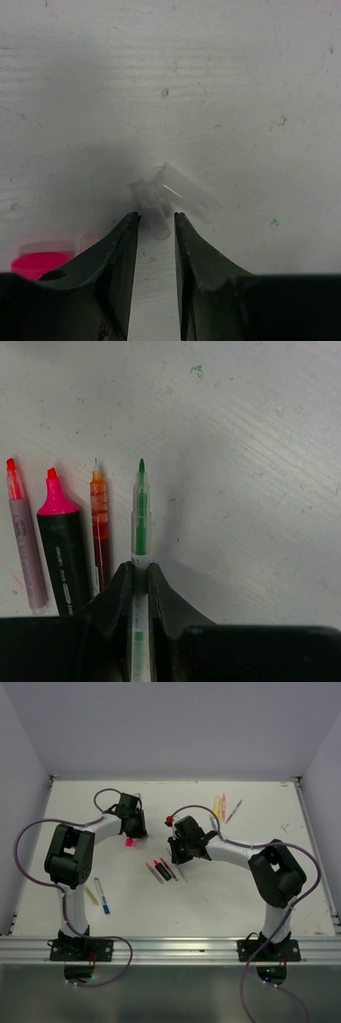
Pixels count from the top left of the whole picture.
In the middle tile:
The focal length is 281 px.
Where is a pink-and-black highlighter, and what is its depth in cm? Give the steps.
Position in the image: (60, 554)
Edges: (42, 544), (83, 538)
Size in the image = sqrt((83 - 42)^2 + (544 - 538)^2) = 41 px
Actual size: about 2.5 cm
Depth = focal length * actual size / size in the image = 281 * 2.5 / 41 = 17.1 cm
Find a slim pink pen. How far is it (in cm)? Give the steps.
Position in the image: (23, 547)
Edges: (10, 458), (40, 608)
Size in the image = sqrt((40 - 10)^2 + (608 - 458)^2) = 153 px
Actual size: about 10.2 cm
Depth = focal length * actual size / size in the image = 281 * 10.2 / 153 = 18.7 cm
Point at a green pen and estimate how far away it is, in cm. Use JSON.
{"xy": [141, 511], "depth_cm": 14.8}
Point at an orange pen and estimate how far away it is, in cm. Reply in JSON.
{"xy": [99, 526], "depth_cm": 16.7}
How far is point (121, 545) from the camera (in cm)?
17.5
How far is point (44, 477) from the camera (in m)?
0.177
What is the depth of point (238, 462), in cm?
14.9
